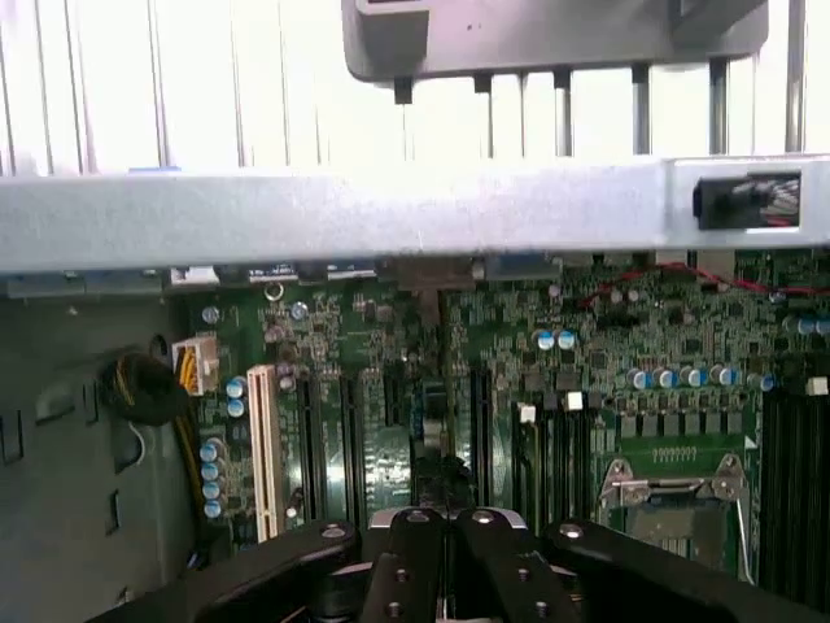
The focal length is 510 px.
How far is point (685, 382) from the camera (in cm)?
24.3
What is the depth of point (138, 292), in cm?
13.2
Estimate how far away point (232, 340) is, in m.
0.239
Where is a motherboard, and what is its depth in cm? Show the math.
Pixel: (589, 386)
Opposite edges: (200, 424), (761, 415)
Size in pixels = √((761 − 200)² + (424 − 415)²) = 561 px
Physical size ≈ 27.1 cm
Distance = focal length × physical size ÷ size in pixels = 510 × 27.1 ÷ 561 = 24.6 cm
